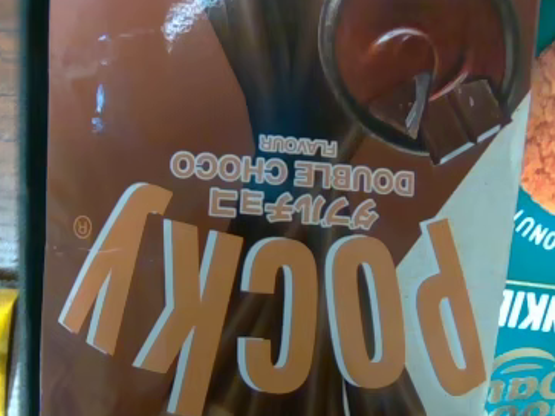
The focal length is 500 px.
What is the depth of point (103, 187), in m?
0.069
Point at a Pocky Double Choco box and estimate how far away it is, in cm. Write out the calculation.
Position in the image: (288, 127)
Edges: (46, 266), (503, 274)
Size in the image = √((503 − 46)² + (274 − 266)²) = 457 px
Real size ≈ 6.7 cm
Depth = focal length × real size / size in the image = 500 × 6.7 / 457 = 7.3 cm
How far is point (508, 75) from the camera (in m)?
0.073
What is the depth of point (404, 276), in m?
0.072
